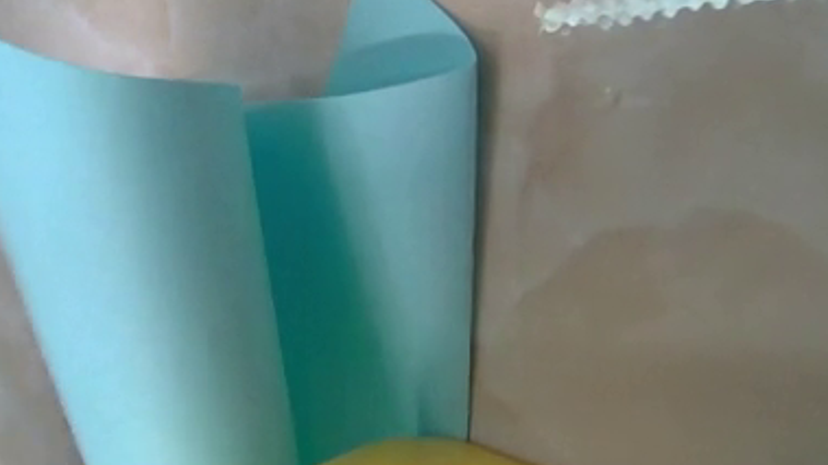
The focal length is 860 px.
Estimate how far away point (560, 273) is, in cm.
7.4
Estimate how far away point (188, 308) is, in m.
0.072
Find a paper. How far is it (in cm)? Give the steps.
Position in the image: (245, 278)
Edges: (19, 281), (475, 130)
Span in pixels = sqrt((475 - 19)**2 + (281 - 130)**2) = 480 px
True span ~ 4.2 cm
Depth = focal length * true span / span in pixels = 860 * 4.2 / 480 = 7.5 cm
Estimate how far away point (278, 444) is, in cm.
8.1
